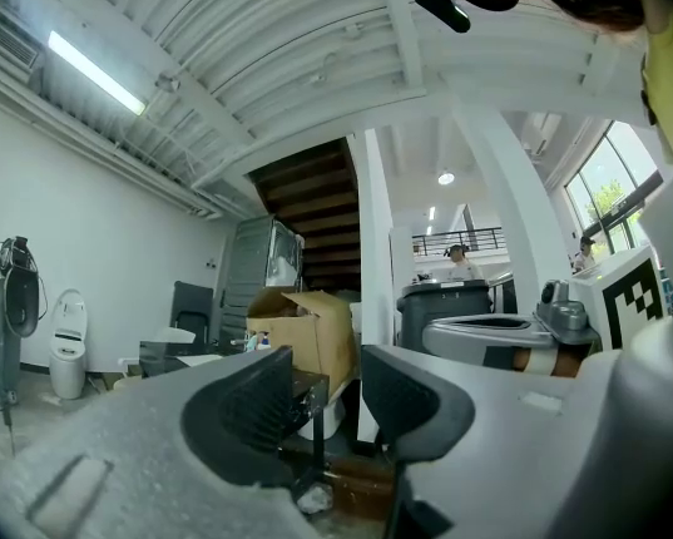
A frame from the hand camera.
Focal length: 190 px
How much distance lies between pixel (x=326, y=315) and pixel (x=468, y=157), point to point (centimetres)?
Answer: Around 674.7 centimetres, point to point.
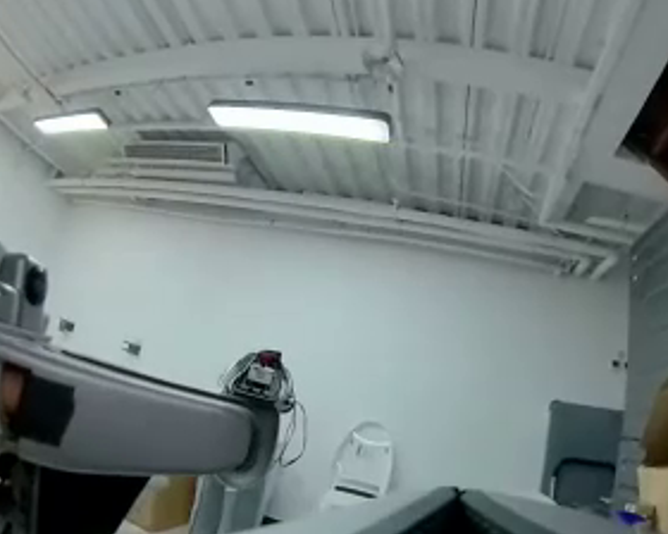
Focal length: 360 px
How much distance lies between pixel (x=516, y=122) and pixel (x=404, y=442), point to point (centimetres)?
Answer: Around 227.6 centimetres, point to point.
